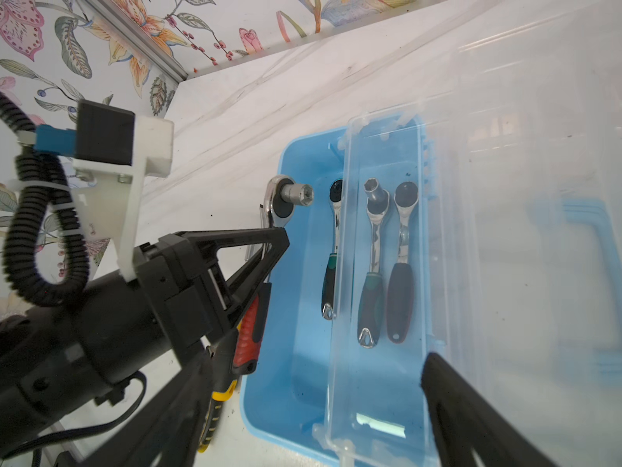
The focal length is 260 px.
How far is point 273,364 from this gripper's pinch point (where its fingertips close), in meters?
0.186

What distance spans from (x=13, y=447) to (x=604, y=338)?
35.2 cm

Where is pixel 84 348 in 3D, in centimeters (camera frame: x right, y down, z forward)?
(-11.3, 5.3, 13.4)

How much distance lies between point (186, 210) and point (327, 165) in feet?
0.972

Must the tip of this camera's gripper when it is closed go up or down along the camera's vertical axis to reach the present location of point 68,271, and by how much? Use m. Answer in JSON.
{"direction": "up", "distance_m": 0.027}

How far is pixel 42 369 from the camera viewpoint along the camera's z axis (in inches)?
4.96

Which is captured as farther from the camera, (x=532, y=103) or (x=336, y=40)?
(x=336, y=40)

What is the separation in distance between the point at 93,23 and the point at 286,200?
27.59 inches

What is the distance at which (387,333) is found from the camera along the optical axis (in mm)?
248

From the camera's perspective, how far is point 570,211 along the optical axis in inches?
8.45

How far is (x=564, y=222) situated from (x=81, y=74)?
84.5cm

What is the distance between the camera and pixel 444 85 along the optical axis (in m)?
0.304

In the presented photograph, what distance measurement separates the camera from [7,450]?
126mm

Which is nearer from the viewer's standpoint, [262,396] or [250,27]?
[262,396]

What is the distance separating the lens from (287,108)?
1.419 feet

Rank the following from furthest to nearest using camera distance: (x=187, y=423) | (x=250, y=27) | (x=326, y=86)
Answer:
(x=250, y=27) → (x=326, y=86) → (x=187, y=423)

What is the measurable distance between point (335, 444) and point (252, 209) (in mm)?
302

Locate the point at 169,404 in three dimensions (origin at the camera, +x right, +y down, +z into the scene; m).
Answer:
(-0.038, 0.043, 0.073)

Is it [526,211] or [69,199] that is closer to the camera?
[69,199]

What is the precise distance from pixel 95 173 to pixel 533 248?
32.1 cm

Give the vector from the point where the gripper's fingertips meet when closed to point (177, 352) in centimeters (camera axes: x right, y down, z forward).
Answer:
(-6.8, 1.1, 4.1)

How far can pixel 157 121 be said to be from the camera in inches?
6.13

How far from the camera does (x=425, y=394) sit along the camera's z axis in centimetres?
9.6

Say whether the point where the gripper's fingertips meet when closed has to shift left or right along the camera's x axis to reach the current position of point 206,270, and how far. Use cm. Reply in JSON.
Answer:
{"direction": "left", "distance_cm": 6.1}

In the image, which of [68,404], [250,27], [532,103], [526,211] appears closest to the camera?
[68,404]

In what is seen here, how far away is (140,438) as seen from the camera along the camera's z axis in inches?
2.49

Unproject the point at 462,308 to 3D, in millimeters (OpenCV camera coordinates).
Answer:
(134, 62, 233)
